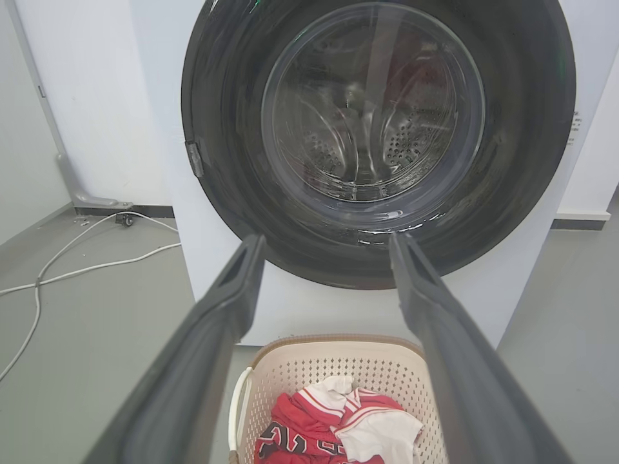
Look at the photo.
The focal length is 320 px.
What distance separates point (427, 145) from the camera? Answer in millimetres. Just the number. -> 471
Compute the depth of point (363, 85) in camera coordinates. Answer in millimetres. Just the number. -> 438
What depth does the camera see point (91, 232) at? Answer in millimetres. Just the number. -> 1194
Depth estimate for point (505, 95), please. Answer in millimetres. Just the number. -> 369
depth from camera for point (57, 90)
Answer in millimetres. Just the number. -> 1056
From this vantage point, how far off is point (98, 140)? Answer in millimetres. Just the number. -> 1135
Could you estimate how far point (8, 175) is from the camera? Answer in millimetres. Just the number. -> 986
